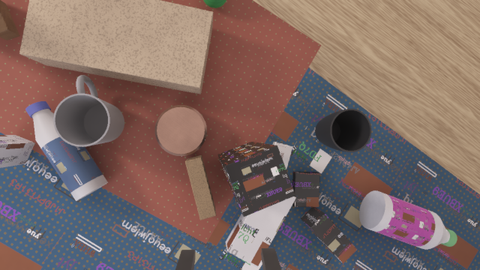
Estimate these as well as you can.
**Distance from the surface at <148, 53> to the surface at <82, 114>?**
15.6 centimeters

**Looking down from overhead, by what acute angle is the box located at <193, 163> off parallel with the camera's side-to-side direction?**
76°

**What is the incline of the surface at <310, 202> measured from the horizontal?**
0°

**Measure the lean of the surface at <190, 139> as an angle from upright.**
90°

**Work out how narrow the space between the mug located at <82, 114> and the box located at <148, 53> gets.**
1.1 centimeters

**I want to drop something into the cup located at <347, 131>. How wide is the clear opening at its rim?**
6.4 centimeters

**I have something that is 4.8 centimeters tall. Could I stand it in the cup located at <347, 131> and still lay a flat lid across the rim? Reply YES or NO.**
YES

